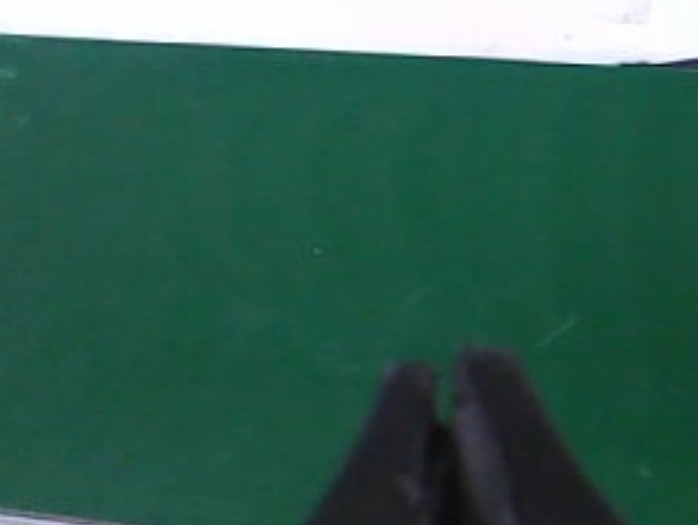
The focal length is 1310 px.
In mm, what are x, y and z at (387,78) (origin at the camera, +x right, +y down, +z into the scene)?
(11, -52, 370)

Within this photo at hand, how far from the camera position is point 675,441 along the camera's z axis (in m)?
0.294

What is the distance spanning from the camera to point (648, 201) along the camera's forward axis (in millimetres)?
332

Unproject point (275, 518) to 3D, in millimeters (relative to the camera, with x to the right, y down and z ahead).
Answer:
(-16, 55, 299)

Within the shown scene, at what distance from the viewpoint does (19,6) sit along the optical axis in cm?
52.4

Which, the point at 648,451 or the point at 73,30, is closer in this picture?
the point at 648,451

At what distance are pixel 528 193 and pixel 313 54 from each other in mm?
82

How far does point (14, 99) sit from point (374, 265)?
0.419 feet

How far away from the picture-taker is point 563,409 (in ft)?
0.994

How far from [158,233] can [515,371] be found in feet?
0.827

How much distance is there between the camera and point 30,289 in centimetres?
34.8

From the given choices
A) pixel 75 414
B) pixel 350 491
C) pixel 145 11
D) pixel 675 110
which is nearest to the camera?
pixel 350 491

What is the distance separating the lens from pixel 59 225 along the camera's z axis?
35.9 cm

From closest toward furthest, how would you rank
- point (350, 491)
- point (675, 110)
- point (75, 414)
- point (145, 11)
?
point (350, 491) → point (75, 414) → point (675, 110) → point (145, 11)

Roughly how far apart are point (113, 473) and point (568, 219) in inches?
4.93

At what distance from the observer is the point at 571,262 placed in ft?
1.067

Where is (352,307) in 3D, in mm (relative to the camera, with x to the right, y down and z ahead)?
(1, 11, 328)

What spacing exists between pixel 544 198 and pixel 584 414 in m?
0.062

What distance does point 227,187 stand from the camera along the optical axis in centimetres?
35.7

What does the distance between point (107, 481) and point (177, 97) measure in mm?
118

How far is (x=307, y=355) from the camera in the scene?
32.2 cm

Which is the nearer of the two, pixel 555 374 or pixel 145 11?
pixel 555 374

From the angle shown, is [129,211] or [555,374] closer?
[555,374]
